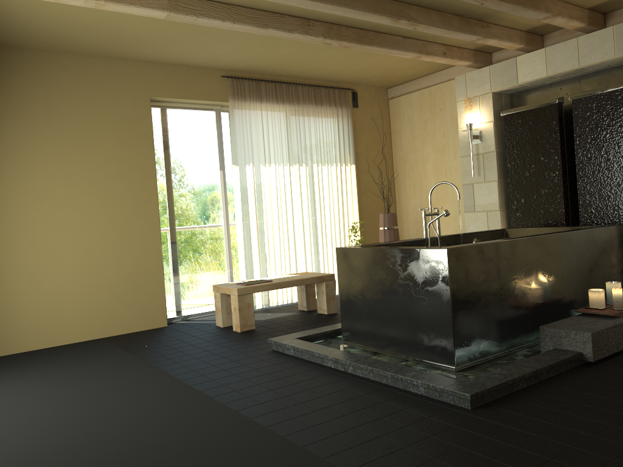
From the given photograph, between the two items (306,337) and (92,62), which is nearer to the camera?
(306,337)

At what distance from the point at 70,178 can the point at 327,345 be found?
111 inches

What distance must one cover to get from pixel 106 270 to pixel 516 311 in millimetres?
3654

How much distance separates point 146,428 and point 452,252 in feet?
6.31

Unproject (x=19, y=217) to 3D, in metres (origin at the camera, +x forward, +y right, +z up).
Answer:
(4.71, -2.55, 0.07)

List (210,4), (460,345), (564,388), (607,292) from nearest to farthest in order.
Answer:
1. (564,388)
2. (460,345)
3. (607,292)
4. (210,4)

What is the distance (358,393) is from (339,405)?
0.71 feet

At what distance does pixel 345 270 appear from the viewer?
13.0 ft

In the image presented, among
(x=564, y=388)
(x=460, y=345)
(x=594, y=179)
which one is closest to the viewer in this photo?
(x=564, y=388)

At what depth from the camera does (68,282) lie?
4.92 m

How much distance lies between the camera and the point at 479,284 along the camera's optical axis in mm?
3307

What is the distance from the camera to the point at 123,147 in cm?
524

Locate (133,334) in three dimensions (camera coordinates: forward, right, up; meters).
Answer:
(5.12, -1.69, -1.04)

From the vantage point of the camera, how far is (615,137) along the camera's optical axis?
4.65 metres

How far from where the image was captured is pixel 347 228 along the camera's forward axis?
22.3ft

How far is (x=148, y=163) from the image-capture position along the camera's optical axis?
538 cm

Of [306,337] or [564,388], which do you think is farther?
[306,337]

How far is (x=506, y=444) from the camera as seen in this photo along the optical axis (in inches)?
87.2

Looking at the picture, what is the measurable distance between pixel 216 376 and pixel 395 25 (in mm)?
3067

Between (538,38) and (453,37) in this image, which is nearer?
(453,37)

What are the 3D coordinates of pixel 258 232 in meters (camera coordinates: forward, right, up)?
(6.03, -0.59, -0.08)

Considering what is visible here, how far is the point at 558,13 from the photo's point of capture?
451 cm

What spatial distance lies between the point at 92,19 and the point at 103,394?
2.84m
